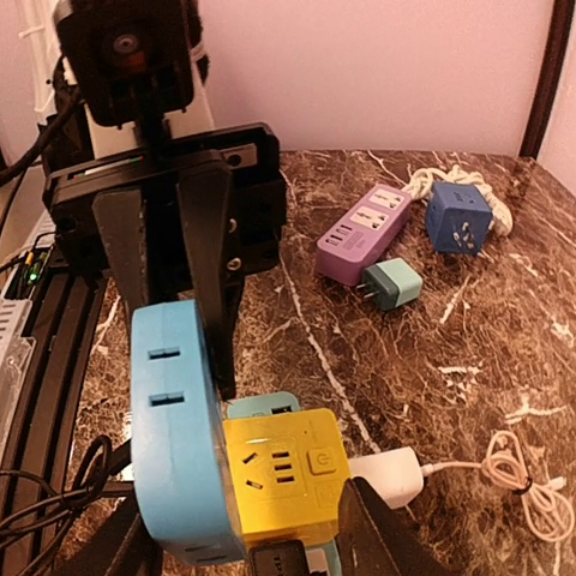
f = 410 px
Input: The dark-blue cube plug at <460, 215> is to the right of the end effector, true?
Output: yes
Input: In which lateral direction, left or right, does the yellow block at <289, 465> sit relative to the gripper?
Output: right
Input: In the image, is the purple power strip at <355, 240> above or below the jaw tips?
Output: above
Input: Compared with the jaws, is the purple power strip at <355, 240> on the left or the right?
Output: right
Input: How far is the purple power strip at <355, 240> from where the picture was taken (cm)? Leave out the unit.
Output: 39.6
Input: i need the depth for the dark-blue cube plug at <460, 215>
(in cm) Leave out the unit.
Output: 39.4
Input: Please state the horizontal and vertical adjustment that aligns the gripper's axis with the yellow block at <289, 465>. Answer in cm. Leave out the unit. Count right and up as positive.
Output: 1.7, -6.4
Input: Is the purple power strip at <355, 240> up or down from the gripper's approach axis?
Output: down
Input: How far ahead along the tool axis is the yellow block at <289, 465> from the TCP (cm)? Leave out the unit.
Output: 6.5
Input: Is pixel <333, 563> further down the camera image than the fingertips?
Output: yes
